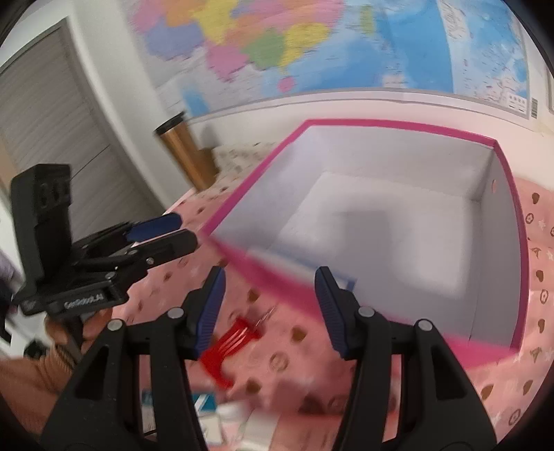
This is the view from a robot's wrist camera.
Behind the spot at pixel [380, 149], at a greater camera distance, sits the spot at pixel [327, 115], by 0.05 metres.
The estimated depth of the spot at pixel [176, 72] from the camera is 0.44 metres.
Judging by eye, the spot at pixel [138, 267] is 0.12 metres from the camera.
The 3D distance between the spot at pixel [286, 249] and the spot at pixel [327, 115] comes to 0.23 metres.
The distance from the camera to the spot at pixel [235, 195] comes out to 0.24 metres.
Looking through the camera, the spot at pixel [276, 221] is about 0.30 metres away.
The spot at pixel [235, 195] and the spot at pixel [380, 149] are 0.21 metres apart.
